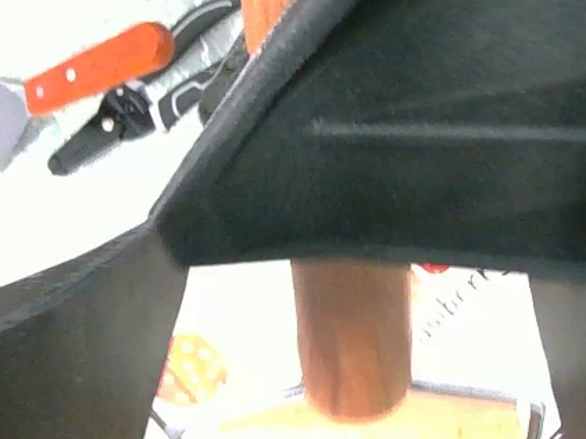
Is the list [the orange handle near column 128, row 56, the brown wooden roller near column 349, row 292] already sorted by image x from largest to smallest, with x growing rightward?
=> no
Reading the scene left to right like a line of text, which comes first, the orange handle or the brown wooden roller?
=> the orange handle
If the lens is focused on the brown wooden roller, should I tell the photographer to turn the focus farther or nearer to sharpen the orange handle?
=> farther
